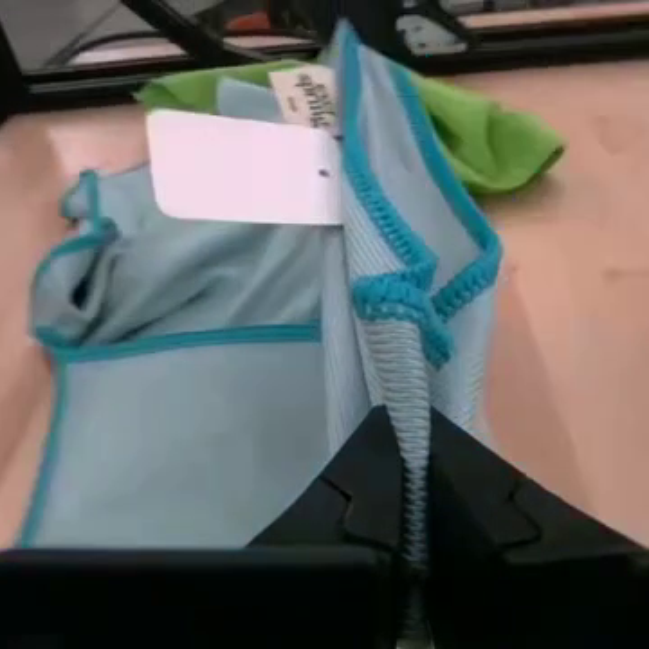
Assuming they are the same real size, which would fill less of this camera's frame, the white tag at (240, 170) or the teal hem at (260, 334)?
the teal hem
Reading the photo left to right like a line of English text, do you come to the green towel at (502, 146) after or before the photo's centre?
after
